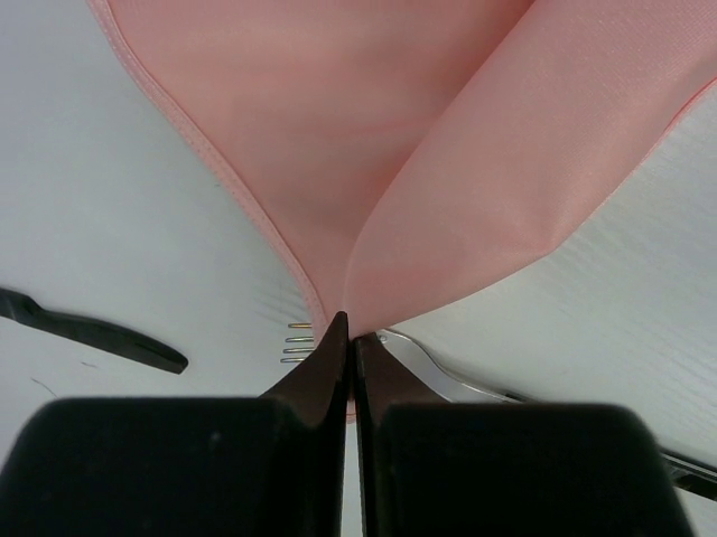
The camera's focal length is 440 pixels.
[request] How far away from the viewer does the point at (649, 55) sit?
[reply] 0.121 m
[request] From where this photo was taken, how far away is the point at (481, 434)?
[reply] 0.032 m
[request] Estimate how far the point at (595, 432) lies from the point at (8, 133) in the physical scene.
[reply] 0.259 m
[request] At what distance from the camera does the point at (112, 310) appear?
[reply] 0.239 m
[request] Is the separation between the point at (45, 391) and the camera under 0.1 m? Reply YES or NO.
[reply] NO
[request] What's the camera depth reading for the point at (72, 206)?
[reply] 0.212 m
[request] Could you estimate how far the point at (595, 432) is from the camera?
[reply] 0.033 m
